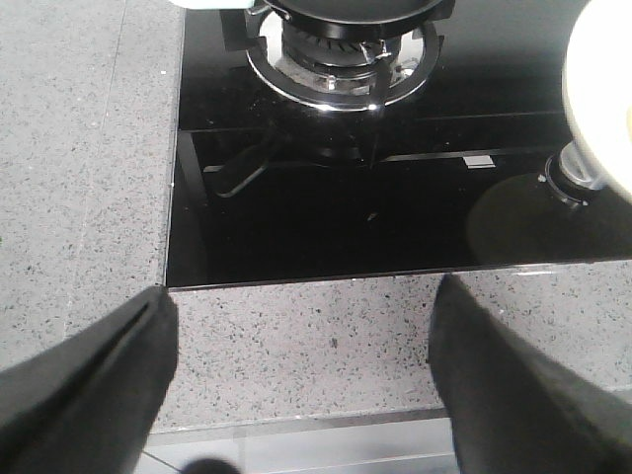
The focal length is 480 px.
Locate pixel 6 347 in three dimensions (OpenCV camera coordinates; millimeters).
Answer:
(-190, 81, 298)

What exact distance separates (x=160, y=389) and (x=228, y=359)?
0.20 meters

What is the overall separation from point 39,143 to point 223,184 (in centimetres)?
15.3

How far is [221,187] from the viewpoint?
366 millimetres

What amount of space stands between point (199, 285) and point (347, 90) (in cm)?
20.5

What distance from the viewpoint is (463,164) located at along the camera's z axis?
38.5 centimetres

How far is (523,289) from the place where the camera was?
0.33 meters

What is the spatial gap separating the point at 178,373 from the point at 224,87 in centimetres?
24.5

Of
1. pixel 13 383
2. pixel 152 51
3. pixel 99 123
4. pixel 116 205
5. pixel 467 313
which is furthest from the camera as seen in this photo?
pixel 152 51

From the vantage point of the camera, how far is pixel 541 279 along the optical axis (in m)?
0.34

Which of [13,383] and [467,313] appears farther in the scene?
[467,313]

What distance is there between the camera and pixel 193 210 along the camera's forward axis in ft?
1.16

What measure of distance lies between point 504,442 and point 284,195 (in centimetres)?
29.0

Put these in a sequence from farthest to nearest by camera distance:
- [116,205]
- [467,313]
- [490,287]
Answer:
[116,205], [490,287], [467,313]

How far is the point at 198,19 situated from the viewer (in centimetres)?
47.5

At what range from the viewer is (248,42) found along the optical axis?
424 millimetres

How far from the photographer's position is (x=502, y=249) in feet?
1.13

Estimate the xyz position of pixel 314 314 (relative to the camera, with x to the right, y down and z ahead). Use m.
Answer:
(-0.002, 0.065, 0.315)

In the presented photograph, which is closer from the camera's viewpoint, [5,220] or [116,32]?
[5,220]

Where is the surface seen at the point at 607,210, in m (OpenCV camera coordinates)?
(0.217, -0.003, 0.364)

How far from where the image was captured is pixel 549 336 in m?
0.31

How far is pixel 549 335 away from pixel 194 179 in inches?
10.64

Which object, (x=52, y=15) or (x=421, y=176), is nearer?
(x=421, y=176)
